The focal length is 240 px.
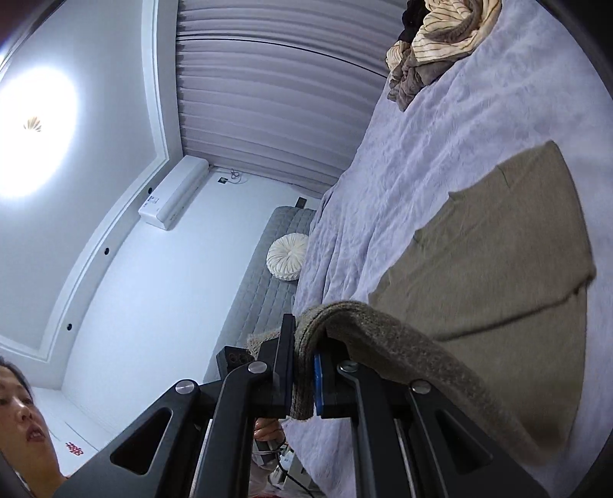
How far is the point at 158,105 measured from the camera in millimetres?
1533

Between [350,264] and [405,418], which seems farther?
[350,264]

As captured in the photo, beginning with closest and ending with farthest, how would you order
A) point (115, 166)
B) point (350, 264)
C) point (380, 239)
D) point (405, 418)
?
point (405, 418)
point (380, 239)
point (350, 264)
point (115, 166)

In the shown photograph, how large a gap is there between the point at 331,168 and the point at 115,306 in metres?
2.359

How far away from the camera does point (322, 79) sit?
4.570 ft

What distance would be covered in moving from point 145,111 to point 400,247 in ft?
8.035

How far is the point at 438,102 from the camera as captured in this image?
0.366 meters

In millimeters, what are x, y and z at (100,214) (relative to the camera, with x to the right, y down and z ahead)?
(-1812, -424, 1534)

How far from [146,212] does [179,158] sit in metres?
0.873

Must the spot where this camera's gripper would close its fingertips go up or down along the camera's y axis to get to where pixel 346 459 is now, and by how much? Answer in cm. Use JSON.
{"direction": "down", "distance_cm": 30.8}

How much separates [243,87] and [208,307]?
6.093ft

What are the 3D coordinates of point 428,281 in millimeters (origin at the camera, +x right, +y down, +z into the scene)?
(194, 31, 320)

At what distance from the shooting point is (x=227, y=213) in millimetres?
2201

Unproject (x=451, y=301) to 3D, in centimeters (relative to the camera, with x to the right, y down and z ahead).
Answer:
(18.7, 5.0, 24.7)

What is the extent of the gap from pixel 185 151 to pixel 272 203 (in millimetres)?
1305

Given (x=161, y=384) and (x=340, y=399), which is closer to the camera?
(x=340, y=399)

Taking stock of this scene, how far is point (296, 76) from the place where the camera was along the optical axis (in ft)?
4.621

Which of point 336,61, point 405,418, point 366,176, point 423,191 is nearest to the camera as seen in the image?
point 405,418

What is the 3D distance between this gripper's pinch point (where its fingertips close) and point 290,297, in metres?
1.469

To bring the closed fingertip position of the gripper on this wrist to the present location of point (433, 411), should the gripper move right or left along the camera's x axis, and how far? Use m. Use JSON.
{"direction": "right", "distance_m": 0.039}

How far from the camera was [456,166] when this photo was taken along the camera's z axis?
29.3 centimetres

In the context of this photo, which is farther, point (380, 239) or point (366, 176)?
point (366, 176)

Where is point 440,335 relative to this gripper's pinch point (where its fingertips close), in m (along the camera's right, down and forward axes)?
(0.171, 0.054, 0.114)

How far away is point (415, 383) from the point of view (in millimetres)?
66

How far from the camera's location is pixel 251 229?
7.050 ft

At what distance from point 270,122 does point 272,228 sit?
975mm

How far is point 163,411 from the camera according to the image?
53 millimetres
